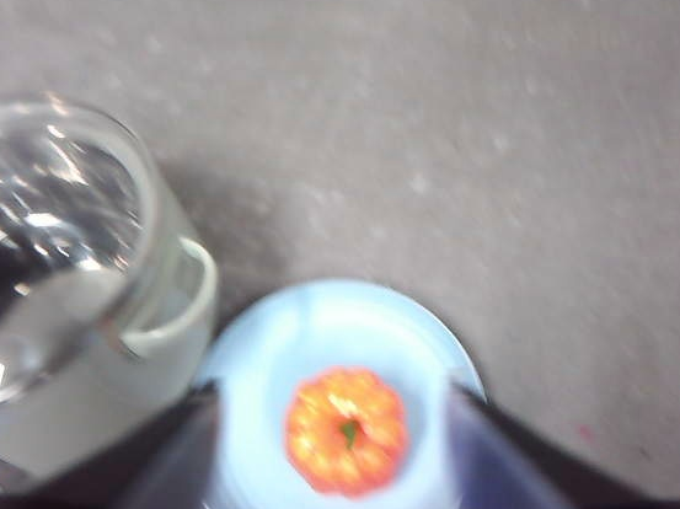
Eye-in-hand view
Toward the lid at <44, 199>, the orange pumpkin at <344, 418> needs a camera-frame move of 22.5 cm left, 14.5 cm up and 8.6 cm forward.
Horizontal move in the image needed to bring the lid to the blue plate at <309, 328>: right.
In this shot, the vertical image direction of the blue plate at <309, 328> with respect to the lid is down.
